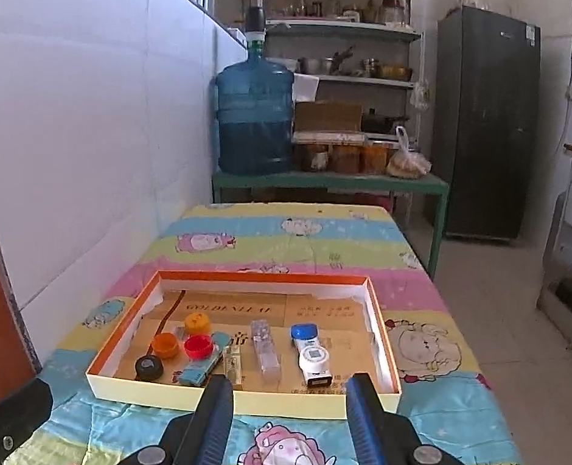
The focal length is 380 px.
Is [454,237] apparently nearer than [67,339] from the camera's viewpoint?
No

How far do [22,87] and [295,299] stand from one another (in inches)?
17.47

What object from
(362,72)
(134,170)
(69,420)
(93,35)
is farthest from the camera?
(362,72)

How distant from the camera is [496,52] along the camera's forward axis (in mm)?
1769

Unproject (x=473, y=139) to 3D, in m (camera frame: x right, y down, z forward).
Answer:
(1.106, -0.588, 1.988)

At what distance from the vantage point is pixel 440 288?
1.613 m

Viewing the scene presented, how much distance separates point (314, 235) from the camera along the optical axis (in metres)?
0.746

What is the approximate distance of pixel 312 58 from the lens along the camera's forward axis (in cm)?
212.7

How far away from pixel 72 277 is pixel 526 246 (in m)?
2.559

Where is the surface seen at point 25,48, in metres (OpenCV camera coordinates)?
(-0.289, -0.221, 0.307)

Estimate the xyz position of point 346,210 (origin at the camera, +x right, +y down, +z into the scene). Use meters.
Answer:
(0.150, -0.057, 0.921)

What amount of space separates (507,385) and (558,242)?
746mm

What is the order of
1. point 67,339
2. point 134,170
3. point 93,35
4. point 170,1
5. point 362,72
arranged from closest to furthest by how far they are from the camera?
point 67,339, point 93,35, point 134,170, point 170,1, point 362,72

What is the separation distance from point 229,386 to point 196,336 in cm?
28.5

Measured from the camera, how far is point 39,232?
0.372 meters

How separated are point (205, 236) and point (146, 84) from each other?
1.105 feet

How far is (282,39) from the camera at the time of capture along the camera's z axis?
2301 millimetres

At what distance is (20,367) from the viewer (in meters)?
0.317

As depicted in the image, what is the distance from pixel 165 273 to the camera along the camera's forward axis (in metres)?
0.517

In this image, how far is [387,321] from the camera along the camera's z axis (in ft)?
1.506

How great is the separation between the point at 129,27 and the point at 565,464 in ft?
4.745

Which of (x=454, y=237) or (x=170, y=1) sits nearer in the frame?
(x=170, y=1)

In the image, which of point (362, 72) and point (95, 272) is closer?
point (95, 272)
